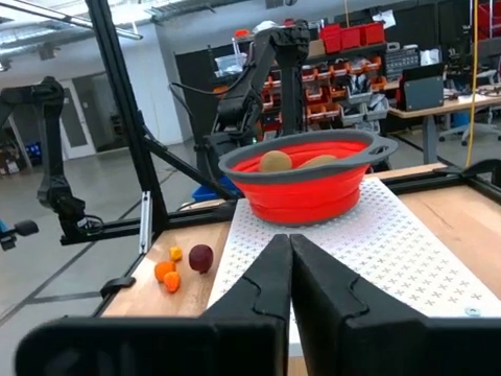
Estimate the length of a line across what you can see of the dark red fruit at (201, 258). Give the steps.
True span: about 5.0 cm
Edges: (201, 244), (201, 273)
Span in the image = 273 - 244 = 29 px
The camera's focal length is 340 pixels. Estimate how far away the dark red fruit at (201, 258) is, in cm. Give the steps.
Depth = focal length * true span / span in the image = 340 * 5.0 / 29 = 58.6 cm
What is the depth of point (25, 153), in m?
5.613
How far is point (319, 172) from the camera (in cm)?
34.2
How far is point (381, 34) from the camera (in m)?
2.219
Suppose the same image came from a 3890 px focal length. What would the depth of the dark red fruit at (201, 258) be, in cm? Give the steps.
Depth = focal length * true span / span in the image = 3890 * 5.0 / 29 = 670.7 cm
